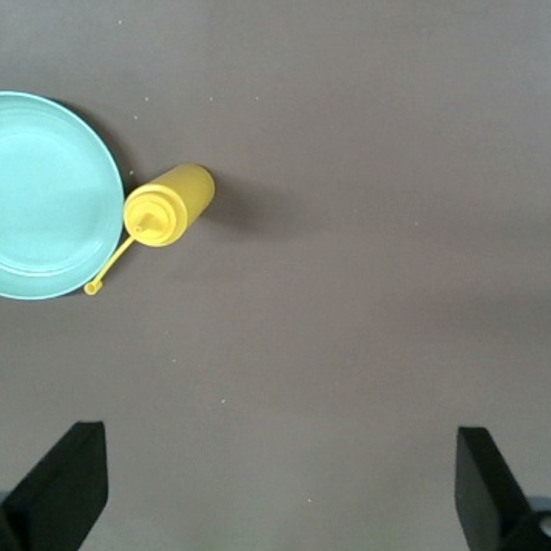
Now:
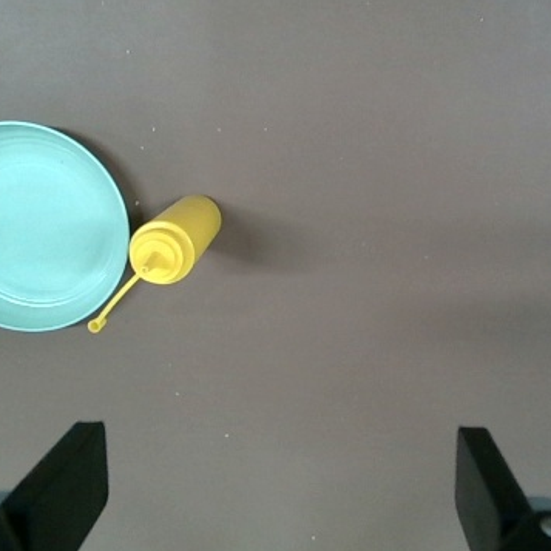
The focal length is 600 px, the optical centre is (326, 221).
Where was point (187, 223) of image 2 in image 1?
[181, 187]
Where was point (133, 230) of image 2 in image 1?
[127, 195]
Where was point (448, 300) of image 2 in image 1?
[438, 265]
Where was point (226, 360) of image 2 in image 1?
[221, 327]
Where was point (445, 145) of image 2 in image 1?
[434, 112]
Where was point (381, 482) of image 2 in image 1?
[375, 445]
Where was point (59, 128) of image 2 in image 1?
[54, 99]
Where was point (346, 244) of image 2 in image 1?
[338, 211]
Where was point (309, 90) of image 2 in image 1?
[299, 58]
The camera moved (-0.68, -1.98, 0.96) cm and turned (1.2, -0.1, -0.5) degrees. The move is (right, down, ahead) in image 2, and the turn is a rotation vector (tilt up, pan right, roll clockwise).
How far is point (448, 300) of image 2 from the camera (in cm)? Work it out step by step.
In image 1: (438, 265)
Lens distortion: small
With the camera's turn undone = (438, 265) rotated by (-1.2, 0.1, 0.5) degrees = (439, 279)
Disparity in y = 279 - 300 = -21 px
Pixels from centre = 279 - 221 = 58 px
Depth = (focal length * move down - pixels from centre * move ahead) / disparity = (600 * (-1.98) - 58 * 0.96) / (-21) = (-1188 - 55.68) / (-21) = -1243.68 / (-21) = 59.2 cm
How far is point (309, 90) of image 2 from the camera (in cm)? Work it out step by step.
In image 1: (299, 58)
Lens distortion: small
With the camera's turn undone = (299, 58) rotated by (-1.2, 0.1, 0.5) degrees = (302, 71)
Disparity in y = 71 - 90 = -19 px
Pixels from centre = 71 - 221 = -150 px
Depth = (focal length * move down - pixels from centre * move ahead) / disparity = (600 * (-1.98) - (-150) * 0.96) / (-19) = (-1188 - (-144)) / (-19) = -1044 / (-19) = 54.9 cm
